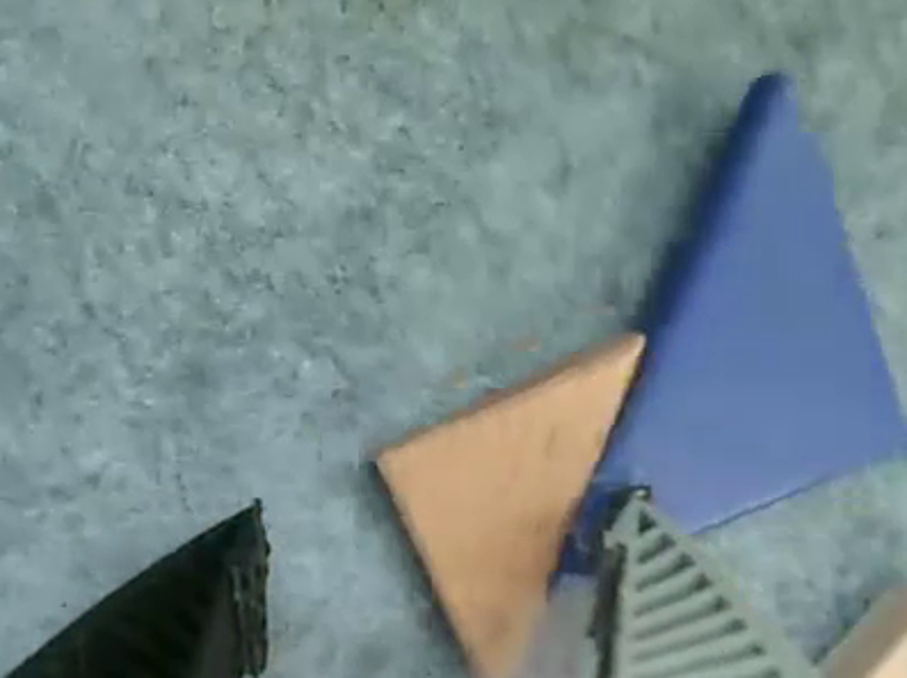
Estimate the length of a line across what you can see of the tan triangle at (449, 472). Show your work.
Actual size ≈ 2.5 cm
Edge pixels: (382, 447), (572, 520)
Size in pixels = √((572 − 382)² + (520 − 447)²) = 204 px
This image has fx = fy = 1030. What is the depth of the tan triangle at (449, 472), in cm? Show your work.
Distance from the camera = focal length × actual size ÷ size in pixels = 1030 × 2.5 ÷ 204 = 12.6 cm
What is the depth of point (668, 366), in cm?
12.4
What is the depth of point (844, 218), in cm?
12.7
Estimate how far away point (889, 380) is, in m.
0.127
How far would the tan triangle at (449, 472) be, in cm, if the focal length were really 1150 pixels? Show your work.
Distance from the camera = focal length × actual size ÷ size in pixels = 1150 × 2.5 ÷ 204 = 14.1 cm
